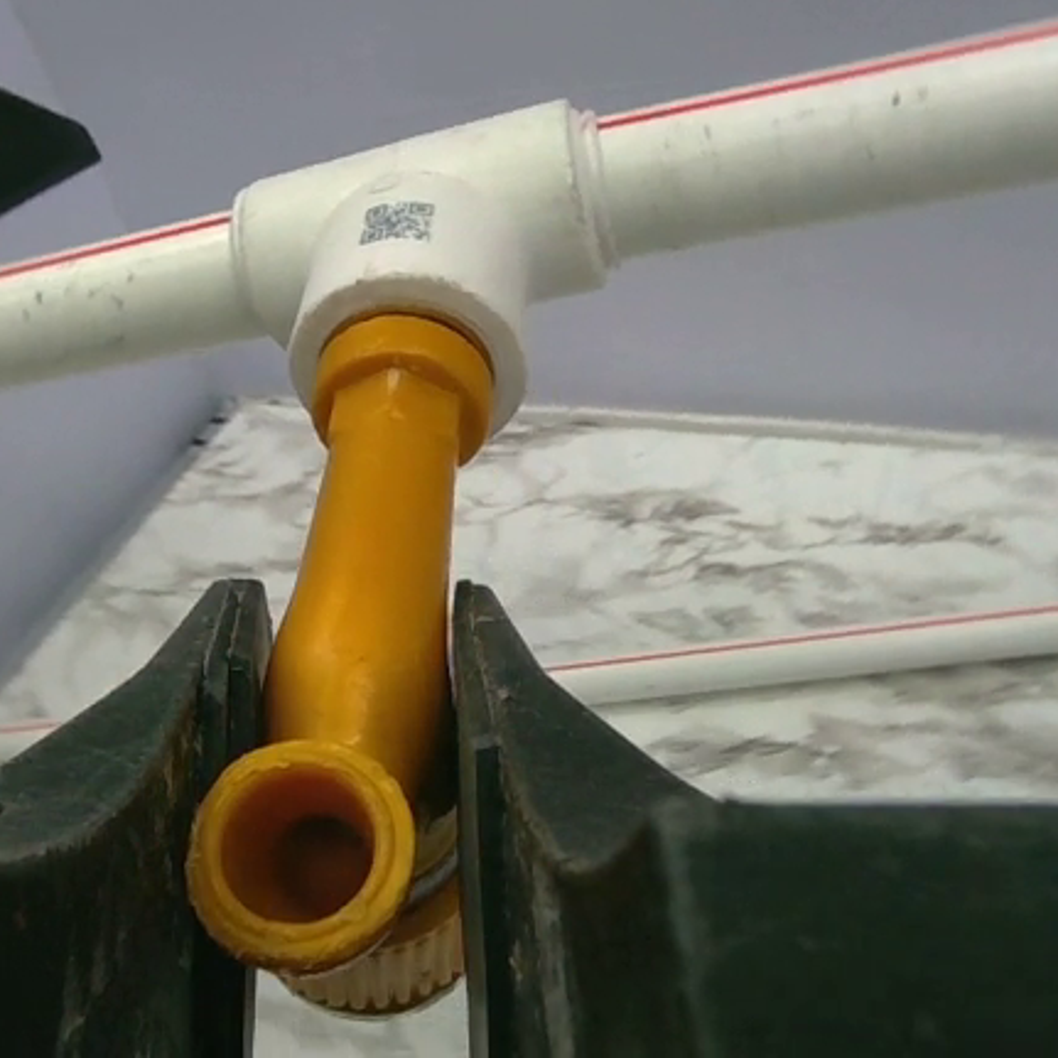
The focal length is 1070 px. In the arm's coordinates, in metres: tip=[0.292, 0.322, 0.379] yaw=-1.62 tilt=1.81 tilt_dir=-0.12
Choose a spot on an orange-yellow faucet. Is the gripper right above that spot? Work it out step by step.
Orange-yellow faucet: at (305, 862)
Spot straight below the gripper: (364, 609)
Gap right in the picture ≈ 0.000 m
Gap up in the picture ≈ -0.049 m
Picture right, in the arm's axes = (cos(yaw), sin(yaw)) = (cos(-1.62), sin(-1.62)) = (-0.049, -0.999)
Picture up, in the arm's axes = (-sin(yaw), cos(yaw)) = (0.999, -0.049)
Move = gap right × picture right + gap up × picture up = 0.000 × (-0.049, -0.999) + (-0.049) × (0.999, -0.049) = (-0.049, 0.002) m
Target = tip + move = (0.292, 0.322) + (-0.049, 0.002) = (0.243, 0.324) m
Length of the move = √((-0.049)² + 0.002²) = 0.049 m
Lined up (within 0.02 m)? 0.049 ≥ 0.02, so no
